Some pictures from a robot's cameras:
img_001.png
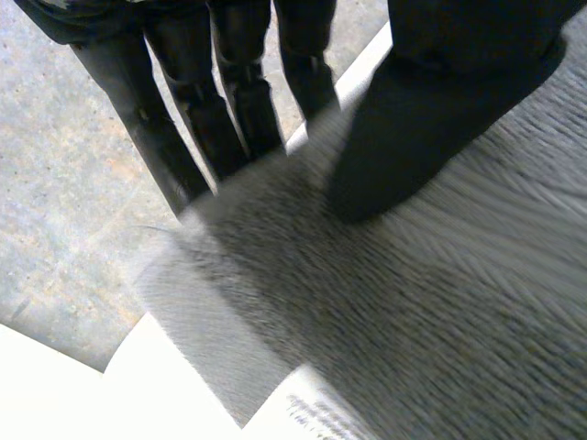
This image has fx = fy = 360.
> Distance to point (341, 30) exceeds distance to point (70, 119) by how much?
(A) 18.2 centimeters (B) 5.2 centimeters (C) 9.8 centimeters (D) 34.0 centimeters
C
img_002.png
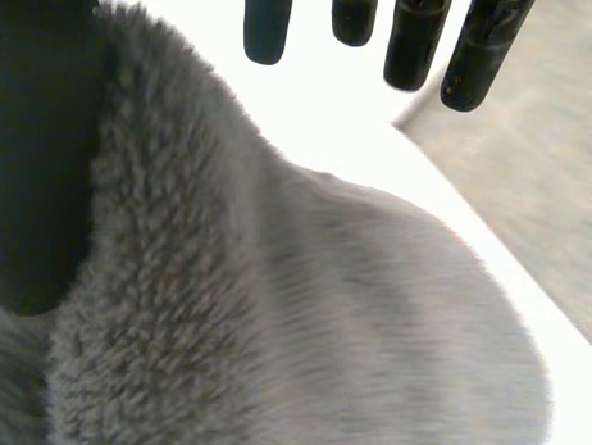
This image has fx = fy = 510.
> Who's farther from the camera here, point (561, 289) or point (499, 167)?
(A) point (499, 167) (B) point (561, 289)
A
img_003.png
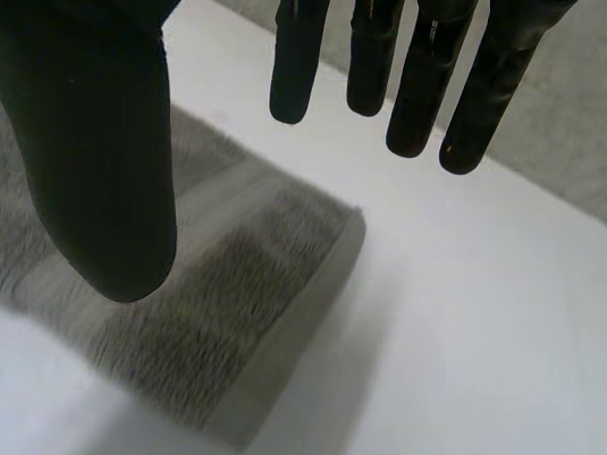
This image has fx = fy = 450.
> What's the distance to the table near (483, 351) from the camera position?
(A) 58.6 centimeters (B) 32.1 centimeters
B
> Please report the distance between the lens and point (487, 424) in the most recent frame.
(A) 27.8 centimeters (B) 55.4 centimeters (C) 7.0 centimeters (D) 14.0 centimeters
A
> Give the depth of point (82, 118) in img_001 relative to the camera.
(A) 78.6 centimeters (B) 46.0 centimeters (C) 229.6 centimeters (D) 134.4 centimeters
B
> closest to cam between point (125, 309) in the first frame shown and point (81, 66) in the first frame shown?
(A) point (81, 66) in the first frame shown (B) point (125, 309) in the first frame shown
A
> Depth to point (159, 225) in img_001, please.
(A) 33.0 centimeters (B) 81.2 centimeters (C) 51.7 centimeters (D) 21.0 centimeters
C
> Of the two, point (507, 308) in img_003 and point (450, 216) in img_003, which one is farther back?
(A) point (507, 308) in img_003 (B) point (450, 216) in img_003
B
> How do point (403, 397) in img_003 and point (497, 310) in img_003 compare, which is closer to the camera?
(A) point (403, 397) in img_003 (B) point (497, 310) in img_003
A
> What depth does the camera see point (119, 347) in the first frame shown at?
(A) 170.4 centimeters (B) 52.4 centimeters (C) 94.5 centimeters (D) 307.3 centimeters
B
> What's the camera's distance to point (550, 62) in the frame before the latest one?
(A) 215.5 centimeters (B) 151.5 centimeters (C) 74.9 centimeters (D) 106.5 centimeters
C
